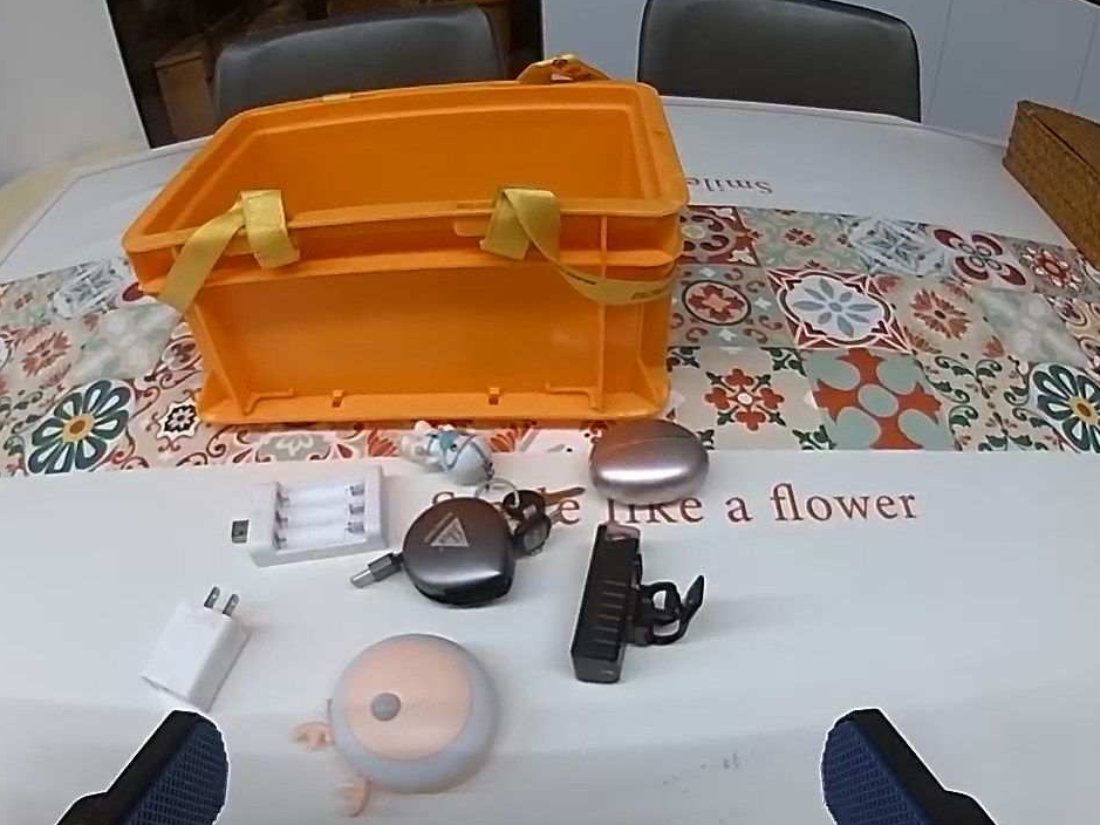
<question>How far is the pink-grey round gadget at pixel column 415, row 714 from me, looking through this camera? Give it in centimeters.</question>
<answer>Around 28.3 cm.</answer>
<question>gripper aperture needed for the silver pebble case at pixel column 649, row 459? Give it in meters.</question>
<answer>About 0.062 m across.</answer>
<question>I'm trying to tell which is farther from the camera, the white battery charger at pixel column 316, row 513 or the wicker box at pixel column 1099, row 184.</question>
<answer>That would be the wicker box.</answer>
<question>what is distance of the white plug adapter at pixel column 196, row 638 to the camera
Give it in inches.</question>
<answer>Close to 12.6 in.</answer>
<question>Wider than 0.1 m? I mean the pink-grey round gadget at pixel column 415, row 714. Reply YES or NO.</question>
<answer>NO.</answer>
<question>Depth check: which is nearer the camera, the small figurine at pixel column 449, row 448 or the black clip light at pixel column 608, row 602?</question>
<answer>The black clip light is closest.</answer>
